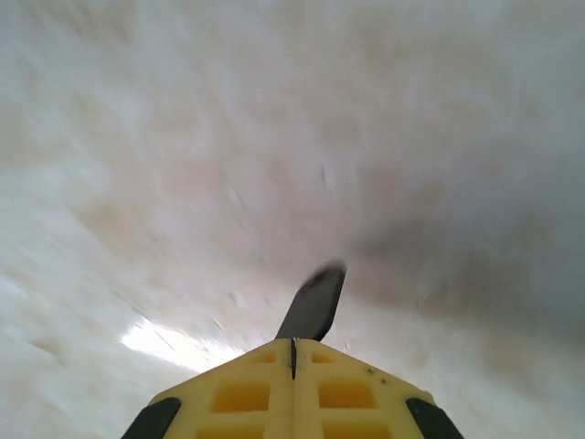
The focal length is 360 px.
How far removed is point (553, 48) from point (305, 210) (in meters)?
0.139

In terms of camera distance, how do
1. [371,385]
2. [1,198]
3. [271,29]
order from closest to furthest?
1. [371,385]
2. [271,29]
3. [1,198]

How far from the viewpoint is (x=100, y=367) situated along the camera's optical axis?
19.5 centimetres

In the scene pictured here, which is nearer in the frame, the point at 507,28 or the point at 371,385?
the point at 371,385

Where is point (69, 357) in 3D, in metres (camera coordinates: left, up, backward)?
(0.125, -0.074, -0.198)

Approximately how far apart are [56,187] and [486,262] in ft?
0.765

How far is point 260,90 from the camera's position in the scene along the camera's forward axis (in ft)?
0.617

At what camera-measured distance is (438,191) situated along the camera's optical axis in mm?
172

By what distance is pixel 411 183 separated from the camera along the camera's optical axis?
0.572 feet

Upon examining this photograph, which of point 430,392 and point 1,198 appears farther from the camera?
point 1,198

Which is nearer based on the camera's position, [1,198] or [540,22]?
[540,22]

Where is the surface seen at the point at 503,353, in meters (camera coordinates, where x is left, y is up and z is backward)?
(-0.097, -0.060, -0.165)

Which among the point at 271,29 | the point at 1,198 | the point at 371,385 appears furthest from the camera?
the point at 1,198

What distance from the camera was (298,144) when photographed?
18.4 centimetres

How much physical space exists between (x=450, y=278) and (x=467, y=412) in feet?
0.205

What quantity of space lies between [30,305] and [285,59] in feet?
0.648

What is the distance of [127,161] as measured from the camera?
0.650ft

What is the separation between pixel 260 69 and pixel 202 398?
0.549 ft

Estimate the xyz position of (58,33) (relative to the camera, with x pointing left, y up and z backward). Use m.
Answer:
(0.138, 0.112, -0.209)

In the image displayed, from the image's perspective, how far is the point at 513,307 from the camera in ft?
0.541

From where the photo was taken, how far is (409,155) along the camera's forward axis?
17.5 cm

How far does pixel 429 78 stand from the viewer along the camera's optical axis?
175mm

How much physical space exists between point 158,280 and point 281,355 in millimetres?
131
